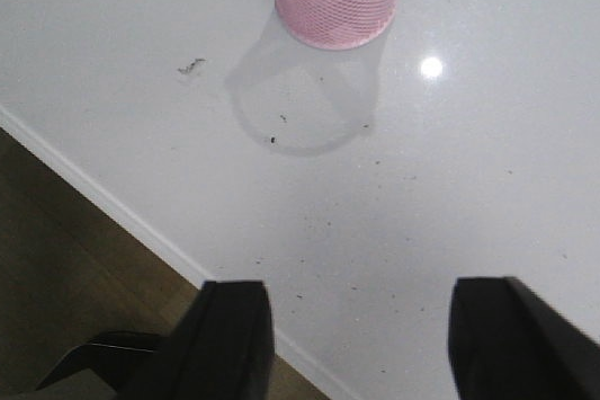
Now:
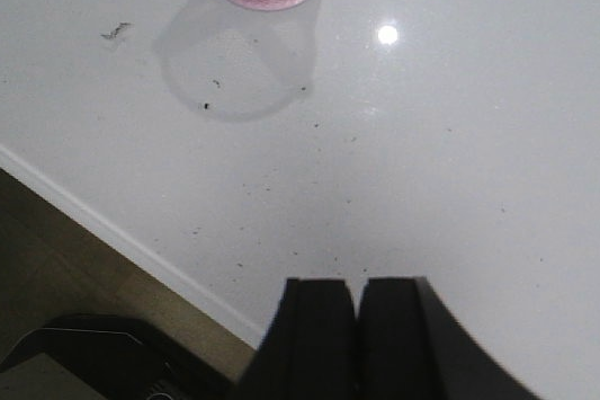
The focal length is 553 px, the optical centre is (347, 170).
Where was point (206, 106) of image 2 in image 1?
[272, 140]
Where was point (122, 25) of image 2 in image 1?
[197, 61]
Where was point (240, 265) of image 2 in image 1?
[299, 297]
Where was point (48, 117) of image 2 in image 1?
[126, 146]
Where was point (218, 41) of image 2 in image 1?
[286, 78]
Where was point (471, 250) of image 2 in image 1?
hidden
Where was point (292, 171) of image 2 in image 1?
[352, 207]
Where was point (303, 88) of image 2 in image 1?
[365, 125]
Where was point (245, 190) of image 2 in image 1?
[307, 224]
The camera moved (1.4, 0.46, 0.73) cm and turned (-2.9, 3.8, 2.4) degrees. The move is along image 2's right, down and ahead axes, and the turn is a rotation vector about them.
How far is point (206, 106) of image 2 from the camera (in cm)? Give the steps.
Match in image 1: (272, 140)
Lens distortion: small
With the camera's turn undone = (272, 140) rotated by (2.9, -3.8, -2.4) degrees = (232, 115)
Disparity in x = 232 - 206 = 26 px
Pixels from centre = 232 - 347 = -115 px
Depth = (focal length × move right - pixels from centre × move ahead) / disparity = (553 × 1.4 - (-115) × 0.73) / 26 = (774.2 - (-83.95)) / 26 = 858.15 / 26 = 33.0 cm
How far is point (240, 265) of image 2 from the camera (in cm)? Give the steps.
Match in image 1: (299, 297)
Lens distortion: small
With the camera's turn undone = (299, 297) rotated by (2.9, -3.8, -2.4) degrees = (267, 271)
Disparity in x = 267 - 240 = 27 px
Pixels from centre = 267 - 347 = -80 px
Depth = (focal length × move right - pixels from centre × move ahead) / disparity = (553 × 1.4 - (-80) × 0.73) / 27 = (774.2 - (-58.4)) / 27 = 832.6 / 27 = 30.8 cm
